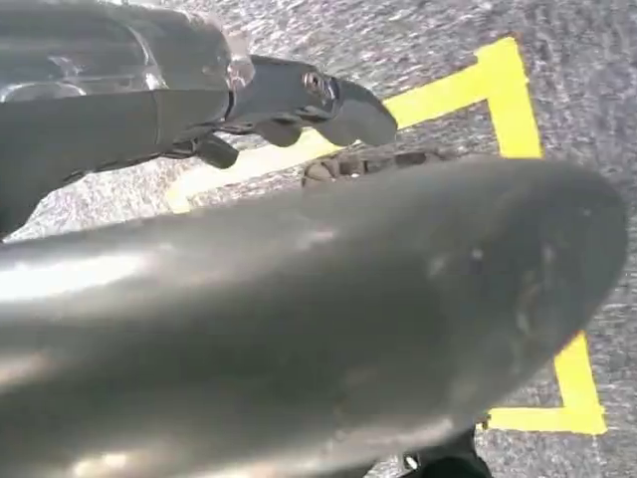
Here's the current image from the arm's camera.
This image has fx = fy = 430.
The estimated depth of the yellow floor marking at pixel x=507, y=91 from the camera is 20 inches.
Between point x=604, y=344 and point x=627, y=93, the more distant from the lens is point x=604, y=344.
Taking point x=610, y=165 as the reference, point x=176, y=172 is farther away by 10 inches.
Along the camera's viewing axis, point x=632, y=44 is 18 inches out.
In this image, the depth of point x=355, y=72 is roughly 23 inches.
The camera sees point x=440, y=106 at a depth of 22 inches.
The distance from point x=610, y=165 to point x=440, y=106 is 8 inches.
